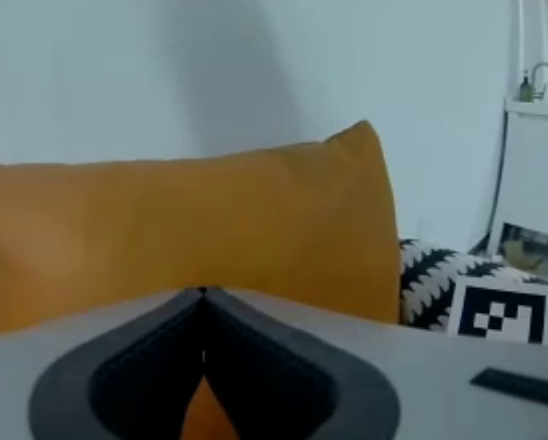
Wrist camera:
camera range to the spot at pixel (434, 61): 81.4 cm
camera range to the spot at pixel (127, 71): 34.2 cm
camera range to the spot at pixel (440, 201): 106.0 cm
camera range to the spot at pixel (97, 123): 34.3 cm
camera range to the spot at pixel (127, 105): 36.0 cm
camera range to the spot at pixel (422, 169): 91.3 cm
